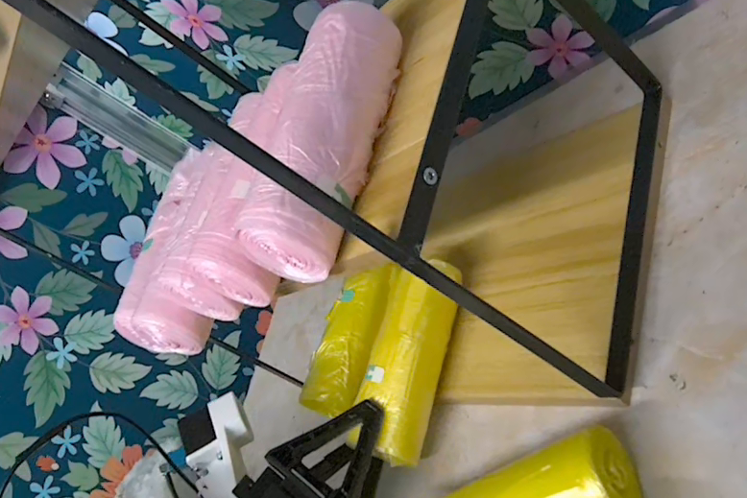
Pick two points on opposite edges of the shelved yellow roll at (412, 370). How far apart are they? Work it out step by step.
Real size ≈ 4.9 cm
Edge pixels: (369, 359), (439, 377)
Size in the image = √((439 − 369)² + (377 − 359)²) = 72 px
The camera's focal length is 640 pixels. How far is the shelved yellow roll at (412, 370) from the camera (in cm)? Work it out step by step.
Distance from the camera = focal length × real size / size in the image = 640 × 4.9 / 72 = 43.6 cm
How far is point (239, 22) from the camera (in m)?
0.655
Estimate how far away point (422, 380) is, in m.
0.442
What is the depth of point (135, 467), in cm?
70.0
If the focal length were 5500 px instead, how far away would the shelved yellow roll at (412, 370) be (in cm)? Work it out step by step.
Distance from the camera = focal length × real size / size in the image = 5500 × 4.9 / 72 = 374.3 cm
